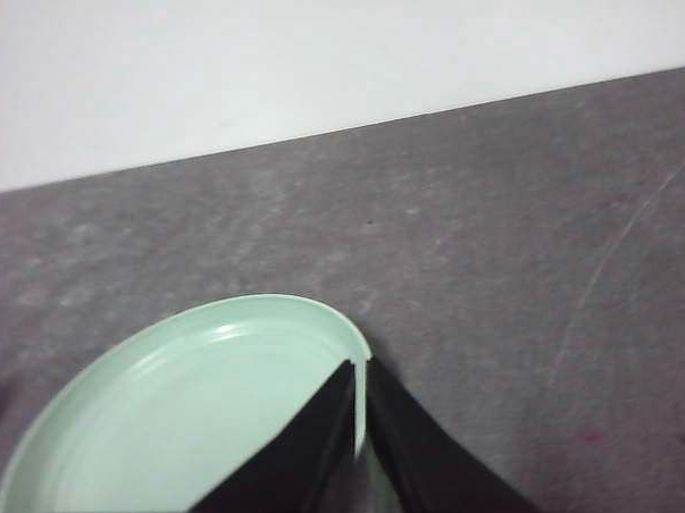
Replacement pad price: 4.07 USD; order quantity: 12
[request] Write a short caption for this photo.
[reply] Gripper at the rim of a mint-green plate
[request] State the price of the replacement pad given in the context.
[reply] The replacement pad costs 4.07 USD.
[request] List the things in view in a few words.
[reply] Green plate, dark gripper fingers, grey surface, white background
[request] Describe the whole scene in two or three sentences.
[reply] A pale mint-green plate sits on a mottled dark grey surface, partly cut off by the edge of the photo. Dark pointed gripper fingers reach in from the bottom, near the plate's rim. Behind the surface is a plain white area.
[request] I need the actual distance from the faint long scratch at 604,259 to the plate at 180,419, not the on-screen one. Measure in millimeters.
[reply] 291 millimeters.
